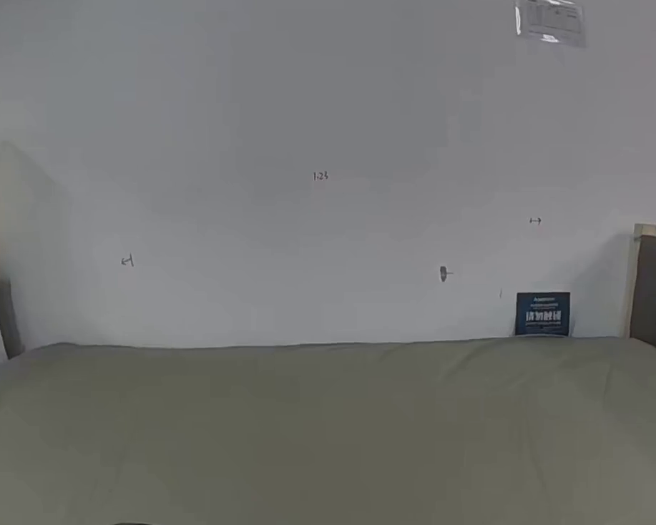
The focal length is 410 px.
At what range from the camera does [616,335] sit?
105.6 cm

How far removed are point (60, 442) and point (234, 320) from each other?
637 millimetres

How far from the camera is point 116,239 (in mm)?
1225

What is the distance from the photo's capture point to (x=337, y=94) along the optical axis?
108.7 cm

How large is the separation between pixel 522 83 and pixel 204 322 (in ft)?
3.85

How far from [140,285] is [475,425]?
1.07 m

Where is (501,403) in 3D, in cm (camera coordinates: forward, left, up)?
(67.0, -31.7, -25.7)

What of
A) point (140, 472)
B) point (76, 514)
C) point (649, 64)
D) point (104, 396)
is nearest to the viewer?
point (76, 514)

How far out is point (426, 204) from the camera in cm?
109.6

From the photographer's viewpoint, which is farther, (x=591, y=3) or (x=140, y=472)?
(x=591, y=3)

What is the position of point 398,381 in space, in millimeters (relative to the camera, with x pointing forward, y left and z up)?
(821, -146, -250)

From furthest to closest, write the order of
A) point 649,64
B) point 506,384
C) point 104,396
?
point 649,64
point 104,396
point 506,384

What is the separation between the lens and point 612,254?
1.03 meters

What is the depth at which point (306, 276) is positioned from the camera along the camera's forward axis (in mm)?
1161

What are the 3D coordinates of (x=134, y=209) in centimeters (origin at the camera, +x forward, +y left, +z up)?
(120.3, 60.6, 18.0)

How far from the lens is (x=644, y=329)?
861mm

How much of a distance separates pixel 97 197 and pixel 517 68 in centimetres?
132.9

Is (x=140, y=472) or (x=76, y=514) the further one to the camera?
(x=140, y=472)

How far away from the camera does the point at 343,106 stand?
42.91 inches

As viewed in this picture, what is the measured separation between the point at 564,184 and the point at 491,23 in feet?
1.73

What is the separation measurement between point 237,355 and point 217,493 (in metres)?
0.58

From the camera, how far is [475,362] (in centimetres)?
87.7
